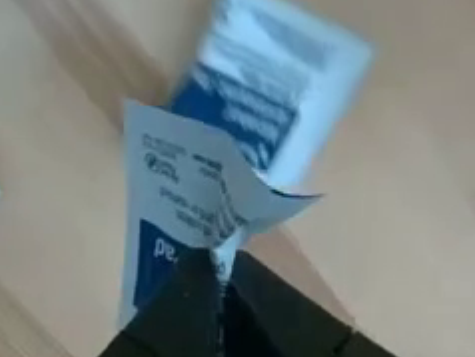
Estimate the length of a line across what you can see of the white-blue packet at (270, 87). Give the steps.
Actual size ≈ 4.1 cm
Opposite edges: (199, 51), (336, 121)
Apparent size = √((336 − 199)² + (121 − 51)²) = 154 px
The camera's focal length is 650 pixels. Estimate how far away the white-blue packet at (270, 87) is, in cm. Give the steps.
Depth = focal length × actual size ÷ apparent size = 650 × 4.1 ÷ 154 = 17.3 cm
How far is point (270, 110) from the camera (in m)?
0.171
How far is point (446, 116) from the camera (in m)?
0.172
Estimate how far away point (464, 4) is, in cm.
16.4
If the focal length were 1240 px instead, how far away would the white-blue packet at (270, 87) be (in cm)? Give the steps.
Depth = focal length × actual size ÷ apparent size = 1240 × 4.1 ÷ 154 = 33.0 cm
